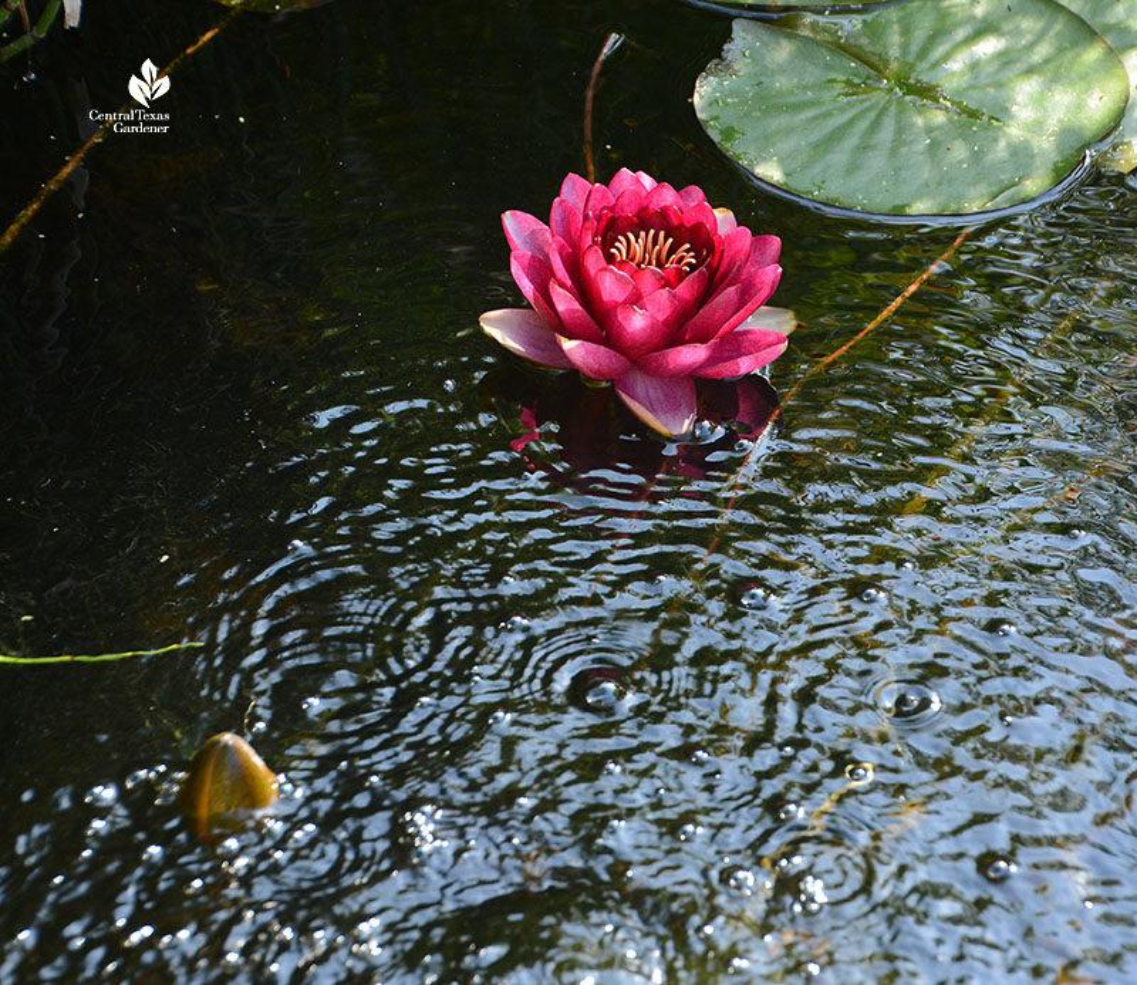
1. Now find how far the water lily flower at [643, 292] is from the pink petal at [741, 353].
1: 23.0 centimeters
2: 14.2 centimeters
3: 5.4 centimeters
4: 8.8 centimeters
3
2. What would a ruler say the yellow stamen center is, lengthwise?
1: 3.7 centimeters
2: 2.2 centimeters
1
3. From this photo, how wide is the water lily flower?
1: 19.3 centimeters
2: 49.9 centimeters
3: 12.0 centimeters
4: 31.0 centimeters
3
